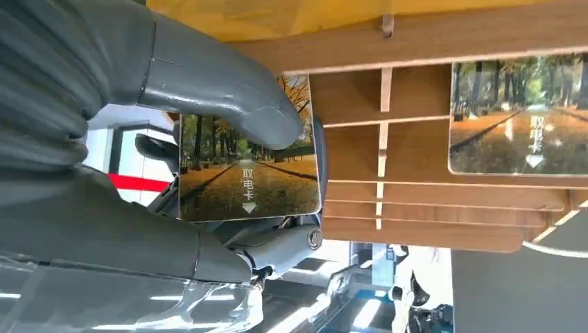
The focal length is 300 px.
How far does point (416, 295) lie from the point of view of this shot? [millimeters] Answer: 1768 millimeters.
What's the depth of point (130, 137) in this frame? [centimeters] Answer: 319.7 centimeters.
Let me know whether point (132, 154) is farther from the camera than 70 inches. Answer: Yes.
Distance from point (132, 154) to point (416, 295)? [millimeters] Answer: 2954 millimeters.
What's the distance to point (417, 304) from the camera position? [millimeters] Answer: 1774 millimeters.
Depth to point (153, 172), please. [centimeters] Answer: 315.9 centimeters.
